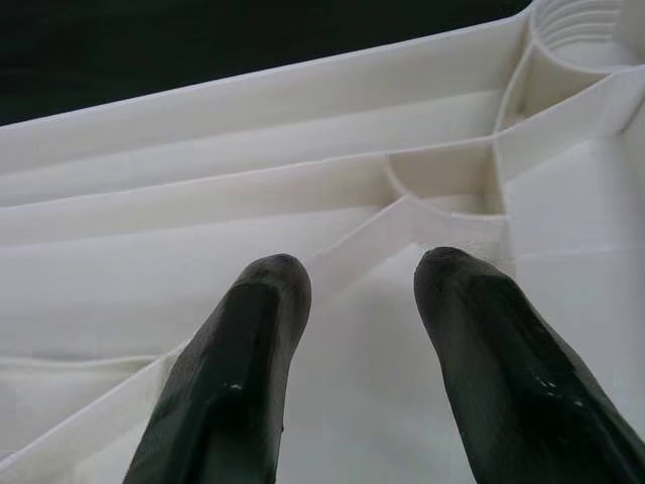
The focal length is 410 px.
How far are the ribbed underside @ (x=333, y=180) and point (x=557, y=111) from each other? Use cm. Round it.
8 cm
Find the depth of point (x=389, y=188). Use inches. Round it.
5 in
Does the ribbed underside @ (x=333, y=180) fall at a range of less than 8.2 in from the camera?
Yes
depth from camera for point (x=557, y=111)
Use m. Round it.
0.13 m
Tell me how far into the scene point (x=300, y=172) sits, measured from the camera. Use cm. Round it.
15 cm
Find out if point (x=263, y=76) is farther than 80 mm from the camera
Yes
